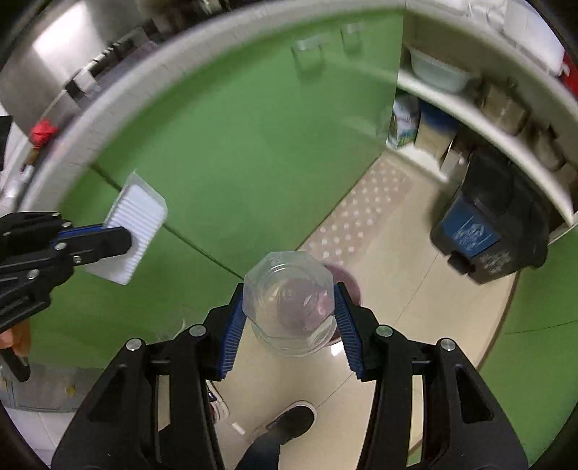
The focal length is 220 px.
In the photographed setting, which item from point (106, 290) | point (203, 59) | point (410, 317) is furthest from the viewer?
point (410, 317)

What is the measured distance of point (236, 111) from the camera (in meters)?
0.267

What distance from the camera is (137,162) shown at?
0.200m

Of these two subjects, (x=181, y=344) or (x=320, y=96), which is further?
(x=320, y=96)

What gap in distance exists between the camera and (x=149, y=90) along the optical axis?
152mm

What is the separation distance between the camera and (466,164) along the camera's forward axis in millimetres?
633

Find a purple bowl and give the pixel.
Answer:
(346, 282)

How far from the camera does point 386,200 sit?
0.889 metres

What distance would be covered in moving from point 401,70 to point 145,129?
928 millimetres

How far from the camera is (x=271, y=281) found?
10.5cm

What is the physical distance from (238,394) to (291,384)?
0.215 m

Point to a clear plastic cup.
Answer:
[289, 307]

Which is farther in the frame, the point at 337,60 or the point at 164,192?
the point at 337,60

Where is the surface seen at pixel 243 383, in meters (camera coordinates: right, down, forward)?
(-0.170, 0.556, 0.683)

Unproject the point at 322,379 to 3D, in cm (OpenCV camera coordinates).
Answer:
(11.7, 50.8, 65.6)

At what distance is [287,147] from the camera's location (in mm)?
411

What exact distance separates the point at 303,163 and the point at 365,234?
18.51 inches

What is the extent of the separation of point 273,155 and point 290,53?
0.629ft

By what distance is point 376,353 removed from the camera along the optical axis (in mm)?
65
